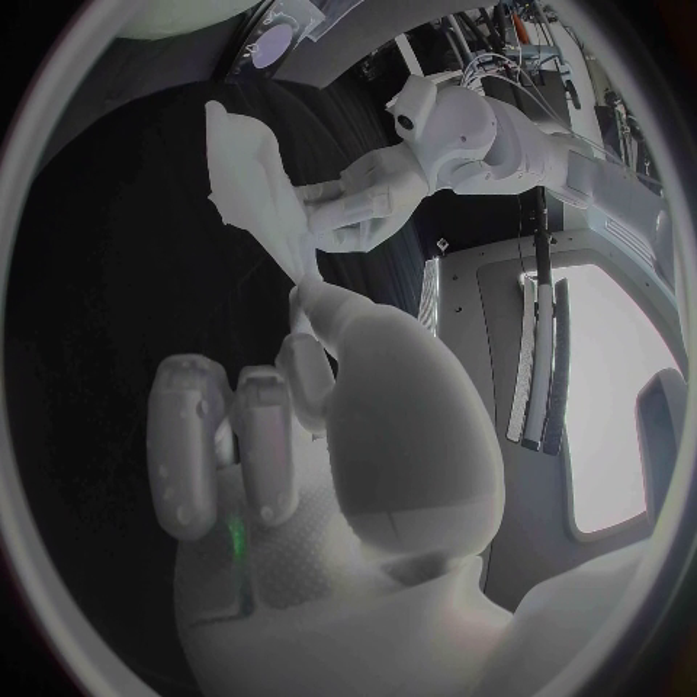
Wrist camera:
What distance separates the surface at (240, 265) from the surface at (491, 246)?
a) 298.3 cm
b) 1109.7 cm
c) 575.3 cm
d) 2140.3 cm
a) 298.3 cm
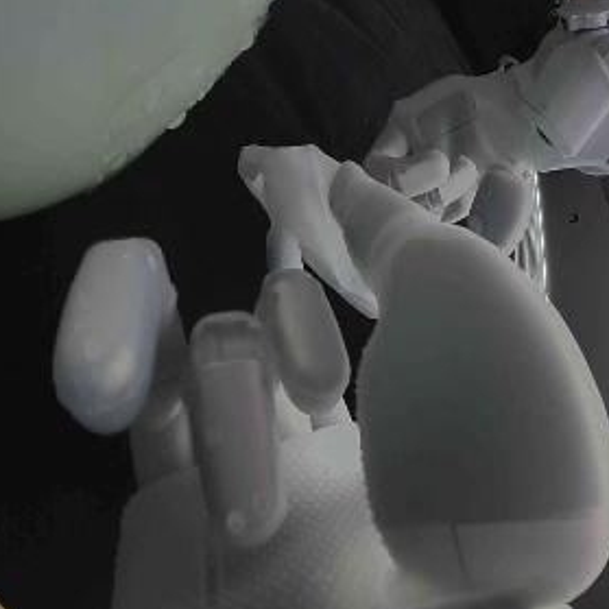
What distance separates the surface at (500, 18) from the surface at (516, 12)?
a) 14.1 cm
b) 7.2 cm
a) 14.1 cm
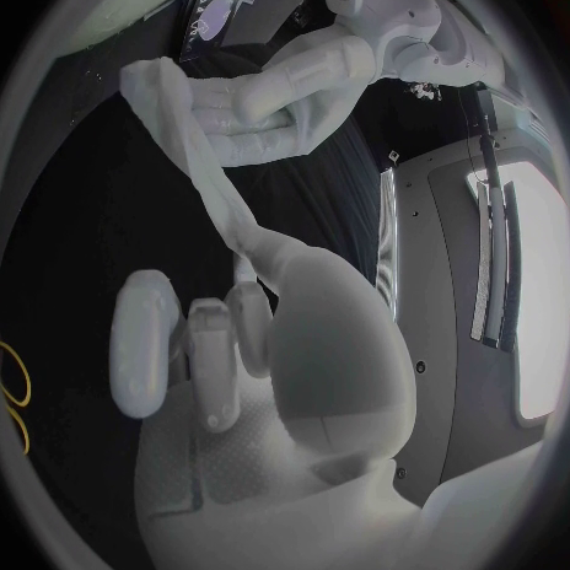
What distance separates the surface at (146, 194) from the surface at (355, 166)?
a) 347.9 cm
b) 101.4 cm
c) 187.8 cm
c) 187.8 cm
